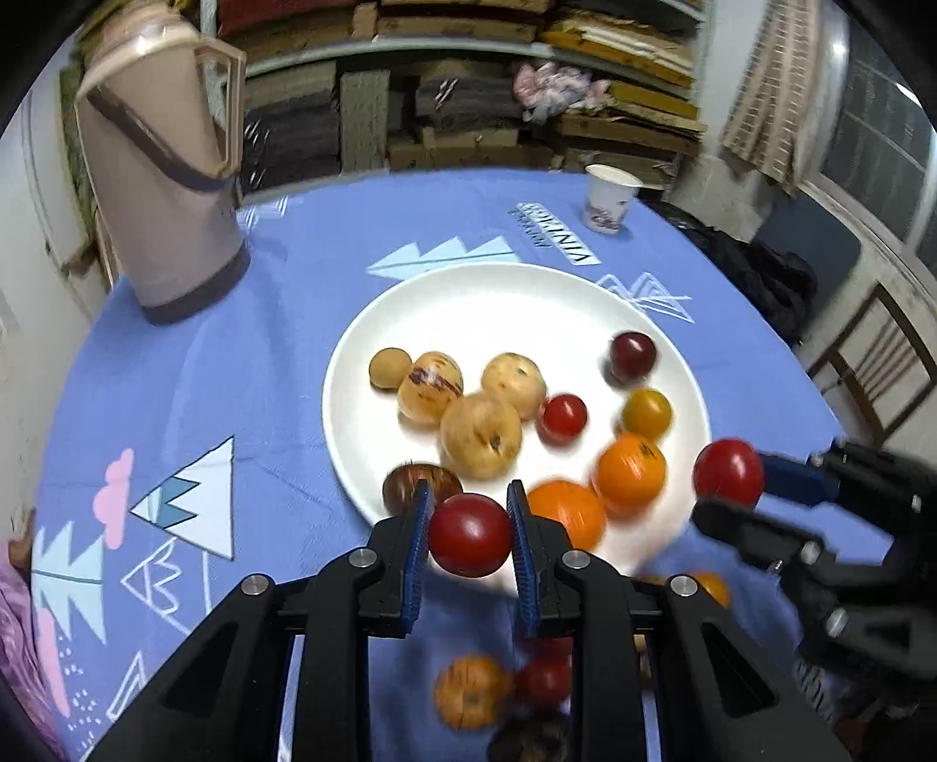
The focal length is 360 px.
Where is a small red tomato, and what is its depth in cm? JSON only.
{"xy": [564, 416], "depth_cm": 21.0}
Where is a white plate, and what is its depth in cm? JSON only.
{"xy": [473, 313], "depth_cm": 29.1}
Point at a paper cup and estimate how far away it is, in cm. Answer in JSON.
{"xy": [613, 186], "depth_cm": 37.3}
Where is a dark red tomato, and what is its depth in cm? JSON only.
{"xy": [469, 530], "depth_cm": 10.0}
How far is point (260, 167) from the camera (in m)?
0.925
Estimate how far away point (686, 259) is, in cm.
41.6
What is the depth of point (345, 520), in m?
0.196
